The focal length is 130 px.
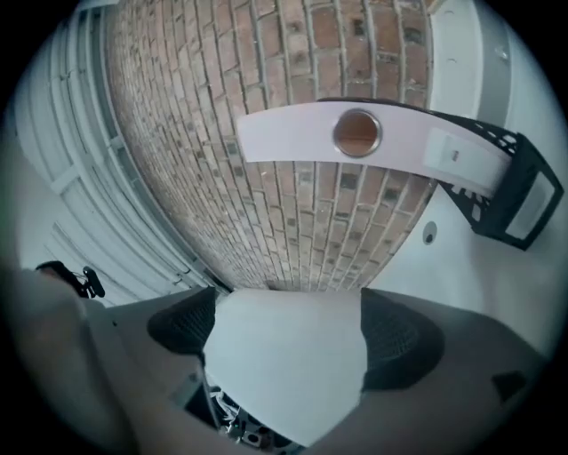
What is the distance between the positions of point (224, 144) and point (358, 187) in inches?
16.44

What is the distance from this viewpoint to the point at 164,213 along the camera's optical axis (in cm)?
111.0

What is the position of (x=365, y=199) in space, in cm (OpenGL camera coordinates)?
(22.1, 7.5, -32.7)

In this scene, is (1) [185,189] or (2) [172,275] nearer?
(1) [185,189]

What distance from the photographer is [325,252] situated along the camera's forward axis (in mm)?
547

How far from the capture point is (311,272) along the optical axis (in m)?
0.709

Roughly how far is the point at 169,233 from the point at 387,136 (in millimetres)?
1800

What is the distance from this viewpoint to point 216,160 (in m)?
0.423

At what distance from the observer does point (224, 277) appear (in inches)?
72.02

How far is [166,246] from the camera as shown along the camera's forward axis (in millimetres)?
1132

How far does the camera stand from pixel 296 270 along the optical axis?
76.2 centimetres

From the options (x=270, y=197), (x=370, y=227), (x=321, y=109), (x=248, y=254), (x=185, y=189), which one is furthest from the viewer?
(x=248, y=254)

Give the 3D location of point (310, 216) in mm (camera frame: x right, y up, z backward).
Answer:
(89, 37, -444)

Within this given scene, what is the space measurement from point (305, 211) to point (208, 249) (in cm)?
109.7

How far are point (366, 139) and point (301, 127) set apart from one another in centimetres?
4.0

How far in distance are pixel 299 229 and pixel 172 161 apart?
0.694 metres

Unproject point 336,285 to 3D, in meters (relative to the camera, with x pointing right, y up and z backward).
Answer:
(0.303, -0.337, -0.715)

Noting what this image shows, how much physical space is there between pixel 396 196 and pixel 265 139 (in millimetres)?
363

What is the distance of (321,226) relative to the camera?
455 millimetres

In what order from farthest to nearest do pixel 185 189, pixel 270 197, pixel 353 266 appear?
pixel 185 189
pixel 353 266
pixel 270 197

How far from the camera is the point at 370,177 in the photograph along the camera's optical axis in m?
0.284

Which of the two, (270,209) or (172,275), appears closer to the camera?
(270,209)
